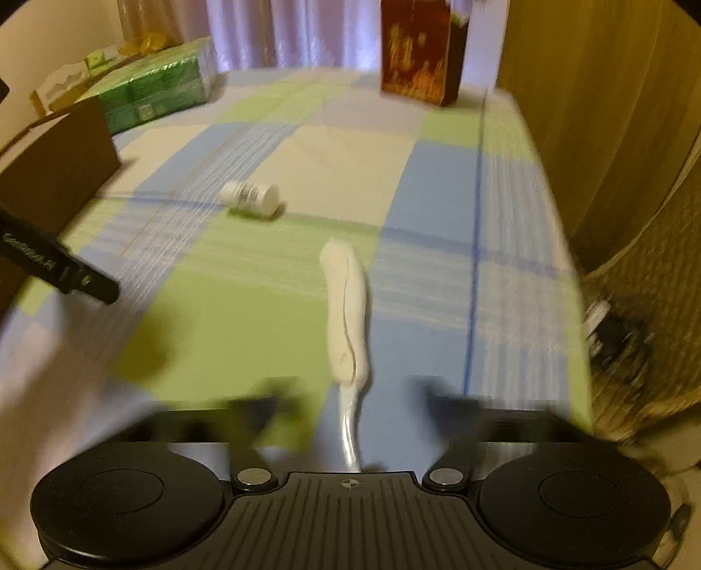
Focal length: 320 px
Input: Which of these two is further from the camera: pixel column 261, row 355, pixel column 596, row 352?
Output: Pixel column 596, row 352
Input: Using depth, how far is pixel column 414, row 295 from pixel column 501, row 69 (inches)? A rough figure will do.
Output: 22 inches
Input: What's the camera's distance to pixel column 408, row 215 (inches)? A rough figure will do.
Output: 11 inches
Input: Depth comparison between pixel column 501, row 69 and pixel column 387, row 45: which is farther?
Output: Pixel column 501, row 69
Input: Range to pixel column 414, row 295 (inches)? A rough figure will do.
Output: 9 inches
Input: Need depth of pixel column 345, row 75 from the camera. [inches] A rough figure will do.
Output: 20 inches
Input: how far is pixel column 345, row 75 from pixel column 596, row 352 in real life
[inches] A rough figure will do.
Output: 28 inches
